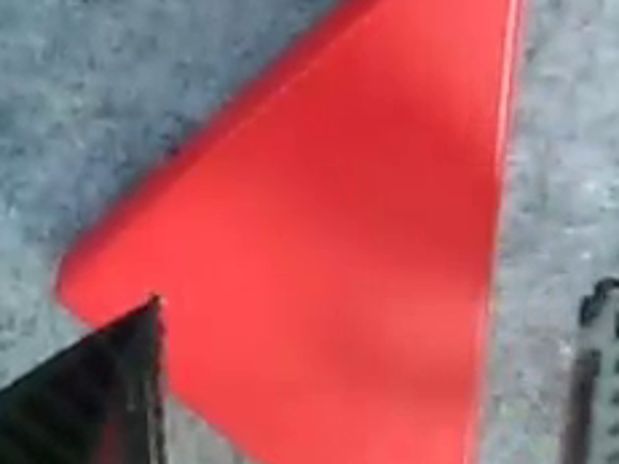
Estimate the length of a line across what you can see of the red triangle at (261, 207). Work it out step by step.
Physical size ≈ 3.9 cm
Endpoints: (133, 194), (495, 233)
Size in pixels = √((495 - 133)² + (233 - 194)²) = 364 px
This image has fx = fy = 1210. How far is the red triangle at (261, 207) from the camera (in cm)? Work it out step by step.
Depth = focal length × physical size / size in pixels = 1210 × 3.9 / 364 = 13.0 cm
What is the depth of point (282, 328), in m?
0.134
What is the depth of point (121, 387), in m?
0.112
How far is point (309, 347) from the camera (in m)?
0.135
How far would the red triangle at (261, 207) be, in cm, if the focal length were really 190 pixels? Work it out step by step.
Depth = focal length × physical size / size in pixels = 190 × 3.9 / 364 = 2.0 cm
